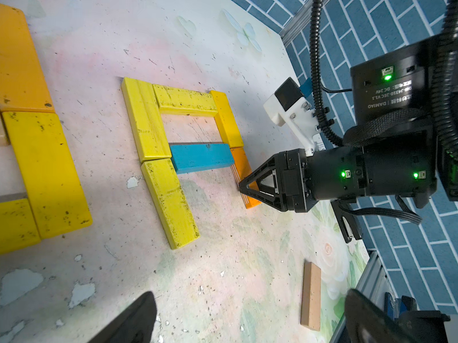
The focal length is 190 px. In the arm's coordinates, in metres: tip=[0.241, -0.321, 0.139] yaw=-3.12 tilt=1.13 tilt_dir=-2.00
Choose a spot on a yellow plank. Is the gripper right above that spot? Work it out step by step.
Yellow plank: at (36, 133)
Spot straight below the gripper: (156, 292)
Gap right in the picture ~ -0.116 m
Gap up in the picture ~ 0.102 m
Picture right, in the arm's axes = (cos(yaw), sin(yaw)) = (cos(-3.12), sin(-3.12)) = (-1.000, -0.022)
Picture up, in the arm's axes = (-sin(yaw), cos(yaw)) = (0.022, -1.000)
Move = gap right * picture right + gap up * picture up = -0.116 * (-1.000, -0.022) + 0.102 * (0.022, -1.000) = (0.118, -0.099) m
Target = tip + move = (0.241, -0.321) + (0.118, -0.099) = (0.359, -0.420) m
Distance to move = sqrt(0.118**2 + (-0.099)**2) = 0.154 m
Lined up (within 0.02 m)? 0.154 >= 0.02, so no
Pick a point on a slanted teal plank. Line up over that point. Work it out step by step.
Slanted teal plank: at (194, 157)
Spot straight below the gripper: (156, 292)
Gap right in the picture ~ 0.010 m
Gap up in the picture ~ 0.137 m
Picture right, in the arm's axes = (cos(yaw), sin(yaw)) = (cos(-3.12), sin(-3.12)) = (-1.000, -0.022)
Picture up, in the arm's axes = (-sin(yaw), cos(yaw)) = (0.022, -1.000)
Move = gap right * picture right + gap up * picture up = 0.010 * (-1.000, -0.022) + 0.137 * (0.022, -1.000) = (-0.007, -0.137) m
Target = tip + move = (0.241, -0.321) + (-0.007, -0.137) = (0.234, -0.458) m
Distance to move = sqrt((-0.007)**2 + (-0.137)**2) = 0.137 m
Lined up before moving (within 0.02 m)? 0.137 >= 0.02, so no
